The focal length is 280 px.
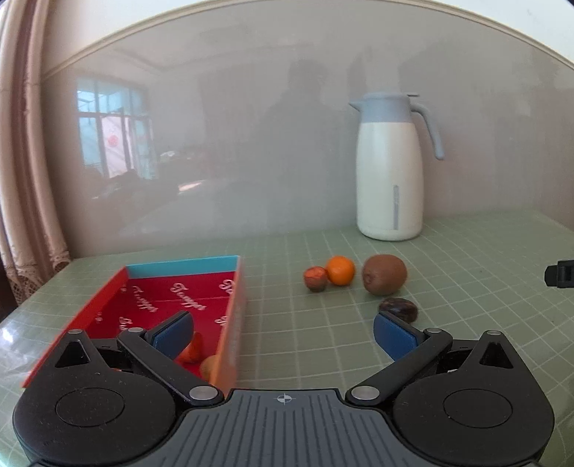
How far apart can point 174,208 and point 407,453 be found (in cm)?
61.0

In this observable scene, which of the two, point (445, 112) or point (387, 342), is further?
point (445, 112)

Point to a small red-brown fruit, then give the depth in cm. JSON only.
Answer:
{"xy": [315, 279], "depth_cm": 33.6}

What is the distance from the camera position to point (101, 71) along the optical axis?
18.53 inches

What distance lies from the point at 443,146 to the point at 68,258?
38.33 inches

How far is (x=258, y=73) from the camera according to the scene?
0.495 m

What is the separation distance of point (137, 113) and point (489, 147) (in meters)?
0.846

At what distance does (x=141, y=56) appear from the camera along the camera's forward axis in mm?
470

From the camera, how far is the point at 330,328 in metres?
0.275

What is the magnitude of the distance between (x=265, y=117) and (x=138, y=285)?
394mm

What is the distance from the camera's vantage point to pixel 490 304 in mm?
260

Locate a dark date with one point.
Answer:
(398, 309)

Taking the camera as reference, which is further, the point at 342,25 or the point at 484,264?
the point at 342,25

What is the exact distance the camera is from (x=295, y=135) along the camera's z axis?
53.5cm

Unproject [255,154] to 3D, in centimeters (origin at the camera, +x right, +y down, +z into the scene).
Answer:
(-6.3, -16.2, 54.6)

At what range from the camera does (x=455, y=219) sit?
0.544 m

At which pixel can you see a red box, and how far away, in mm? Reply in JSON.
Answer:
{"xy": [144, 306], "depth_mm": 335}

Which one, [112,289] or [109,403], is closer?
[109,403]

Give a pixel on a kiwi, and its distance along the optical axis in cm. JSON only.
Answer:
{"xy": [384, 274], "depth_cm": 30.2}

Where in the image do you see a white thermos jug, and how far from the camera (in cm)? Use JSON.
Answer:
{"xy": [389, 169], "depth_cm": 43.7}

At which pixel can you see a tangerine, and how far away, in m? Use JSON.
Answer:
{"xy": [341, 270], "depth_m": 0.341}

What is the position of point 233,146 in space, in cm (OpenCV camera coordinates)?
(-10.9, -17.9, 54.0)

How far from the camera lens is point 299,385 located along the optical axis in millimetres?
206
